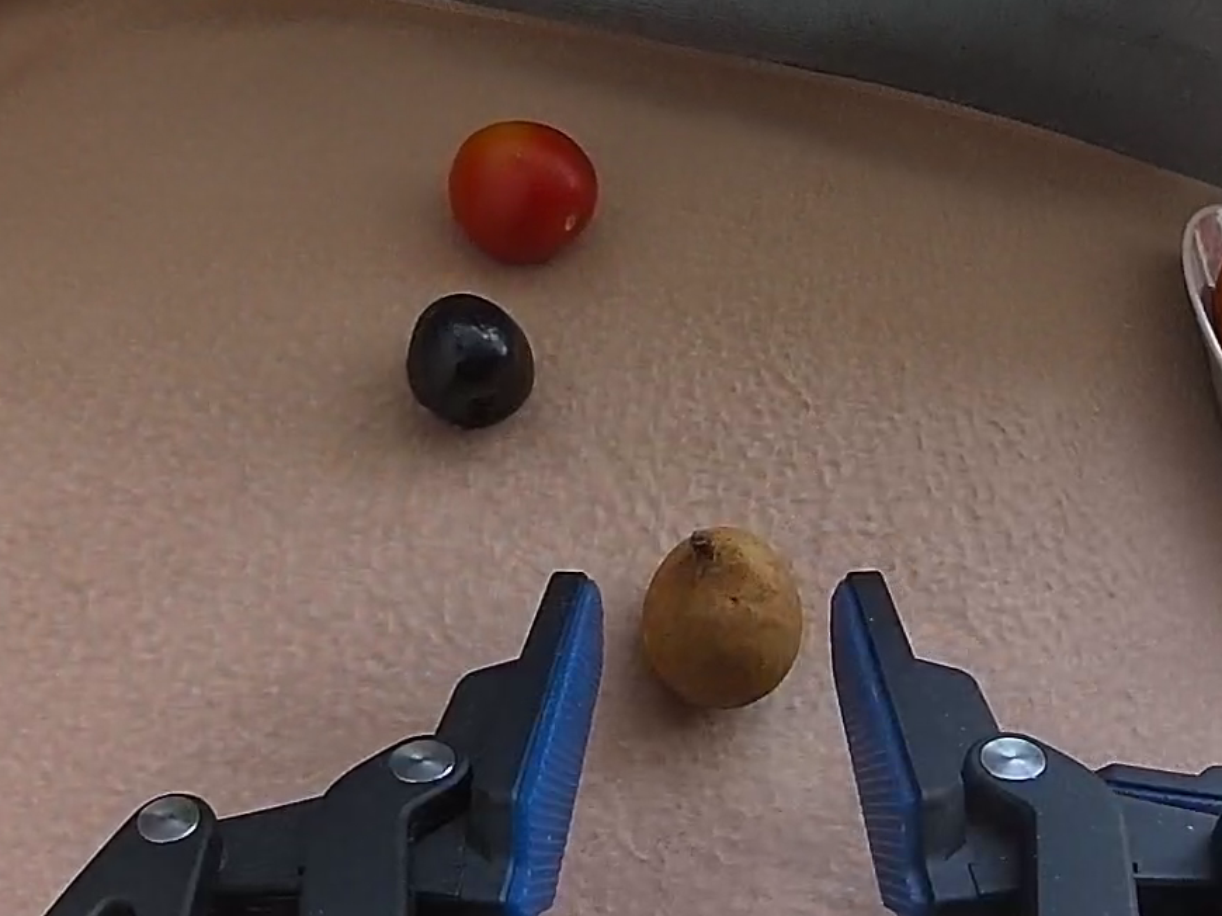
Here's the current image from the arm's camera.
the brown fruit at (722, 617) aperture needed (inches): 1.0
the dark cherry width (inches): 0.9
